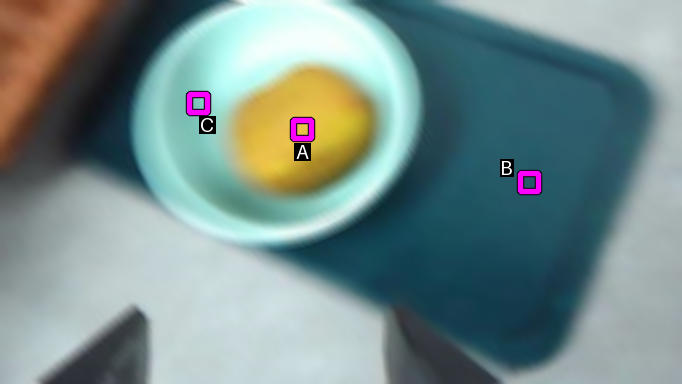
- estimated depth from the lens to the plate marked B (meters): 0.37
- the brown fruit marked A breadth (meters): 0.07
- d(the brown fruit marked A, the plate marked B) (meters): 0.11
